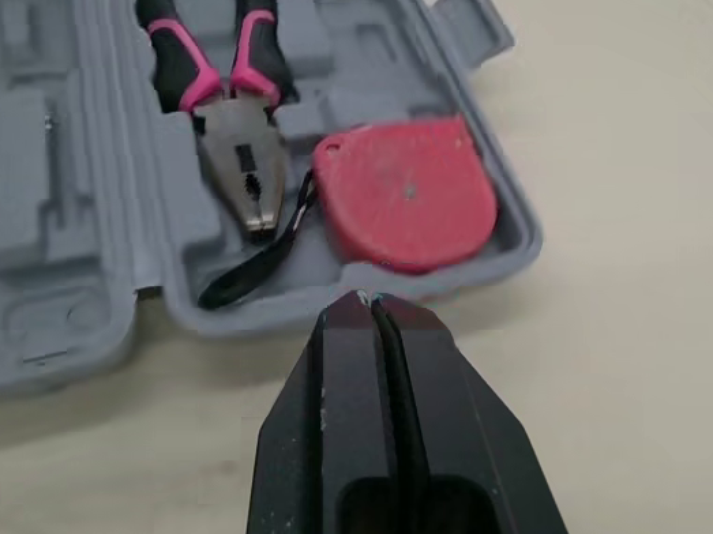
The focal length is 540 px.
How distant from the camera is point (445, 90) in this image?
0.211 m

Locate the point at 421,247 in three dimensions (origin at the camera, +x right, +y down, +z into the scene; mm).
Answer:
(20, -6, 170)

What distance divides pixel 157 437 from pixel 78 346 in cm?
3.5

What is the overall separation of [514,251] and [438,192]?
0.032m

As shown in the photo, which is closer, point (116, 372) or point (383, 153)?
point (116, 372)

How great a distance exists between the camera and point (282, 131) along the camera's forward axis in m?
0.190

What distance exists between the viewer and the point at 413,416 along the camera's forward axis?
0.211ft

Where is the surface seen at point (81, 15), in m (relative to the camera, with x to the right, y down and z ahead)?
(-0.103, -0.094, 0.193)

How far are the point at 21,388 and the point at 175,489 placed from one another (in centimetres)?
4.9

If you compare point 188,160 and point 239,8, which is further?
point 239,8

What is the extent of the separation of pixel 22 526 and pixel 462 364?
13.3cm

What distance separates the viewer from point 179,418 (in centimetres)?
15.5

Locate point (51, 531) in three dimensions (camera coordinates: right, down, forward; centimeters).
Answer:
(-8.1, 7.1, 13.7)

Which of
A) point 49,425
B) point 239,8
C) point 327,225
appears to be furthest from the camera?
point 239,8

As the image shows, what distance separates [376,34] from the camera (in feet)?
0.749

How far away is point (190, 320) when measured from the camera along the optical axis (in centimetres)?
14.6

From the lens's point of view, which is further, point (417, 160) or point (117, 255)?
point (417, 160)

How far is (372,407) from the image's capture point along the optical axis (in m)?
0.064

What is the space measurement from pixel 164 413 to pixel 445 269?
0.096 m

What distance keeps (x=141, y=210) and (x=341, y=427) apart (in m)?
0.127

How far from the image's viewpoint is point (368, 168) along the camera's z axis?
0.182 meters

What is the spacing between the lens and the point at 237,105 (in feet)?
0.624

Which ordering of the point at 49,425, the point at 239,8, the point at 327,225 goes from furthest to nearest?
the point at 239,8
the point at 327,225
the point at 49,425
